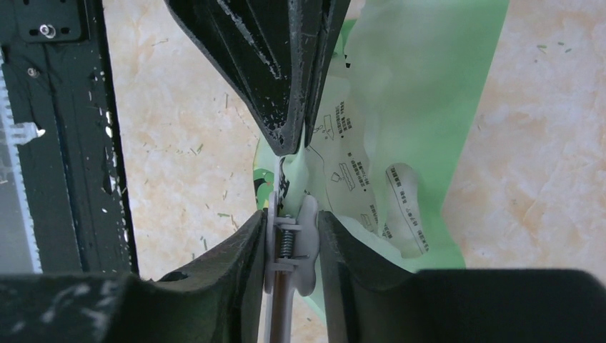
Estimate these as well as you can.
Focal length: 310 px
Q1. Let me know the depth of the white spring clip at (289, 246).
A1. 0.143 meters.

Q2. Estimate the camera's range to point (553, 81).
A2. 0.309 meters.

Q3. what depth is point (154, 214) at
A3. 0.366 meters.

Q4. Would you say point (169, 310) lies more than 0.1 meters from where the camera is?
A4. No.

